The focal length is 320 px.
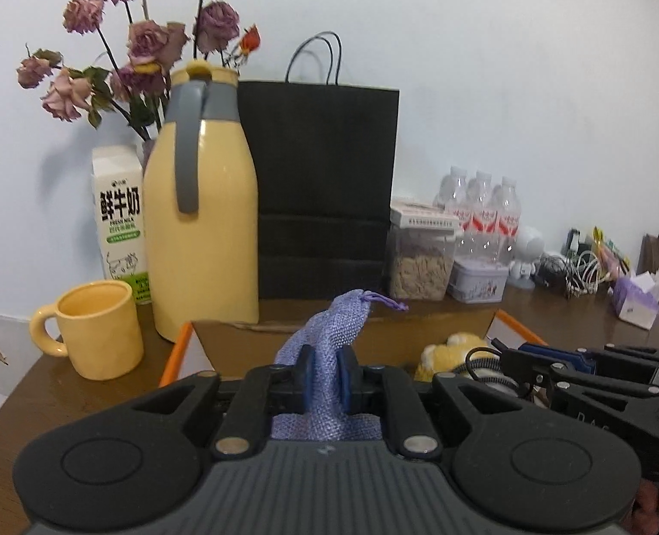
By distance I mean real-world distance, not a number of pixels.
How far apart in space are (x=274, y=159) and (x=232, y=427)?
42.5 centimetres

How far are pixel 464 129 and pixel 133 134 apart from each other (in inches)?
24.94

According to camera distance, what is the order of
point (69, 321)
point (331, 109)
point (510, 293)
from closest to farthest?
point (69, 321) < point (331, 109) < point (510, 293)

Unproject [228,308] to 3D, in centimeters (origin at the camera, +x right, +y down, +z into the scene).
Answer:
(-11.4, 4.6, 34.9)

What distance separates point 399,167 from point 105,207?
49.5 centimetres

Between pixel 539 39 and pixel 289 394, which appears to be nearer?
pixel 289 394

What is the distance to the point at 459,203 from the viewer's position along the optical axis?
57.4cm

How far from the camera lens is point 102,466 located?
0.041 m

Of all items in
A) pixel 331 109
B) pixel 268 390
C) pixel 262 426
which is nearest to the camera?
pixel 262 426

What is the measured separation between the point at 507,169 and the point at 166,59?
2.146ft

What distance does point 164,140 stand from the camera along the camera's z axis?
0.287m

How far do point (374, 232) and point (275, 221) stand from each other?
147mm

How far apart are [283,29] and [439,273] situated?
0.506 meters

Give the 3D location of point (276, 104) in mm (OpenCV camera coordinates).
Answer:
(-75, -234, 414)

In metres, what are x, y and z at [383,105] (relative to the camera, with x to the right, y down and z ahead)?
(0.076, -0.231, 0.413)

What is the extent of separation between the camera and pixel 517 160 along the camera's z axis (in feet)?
1.927

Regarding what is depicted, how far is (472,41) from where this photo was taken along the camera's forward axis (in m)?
0.488

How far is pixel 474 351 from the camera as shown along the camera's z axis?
25.4cm

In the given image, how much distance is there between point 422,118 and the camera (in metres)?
0.541

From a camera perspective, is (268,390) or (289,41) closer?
(268,390)

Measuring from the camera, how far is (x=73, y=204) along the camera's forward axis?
494 mm

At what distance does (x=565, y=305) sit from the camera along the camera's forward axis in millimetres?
532

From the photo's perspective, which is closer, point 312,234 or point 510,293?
point 312,234
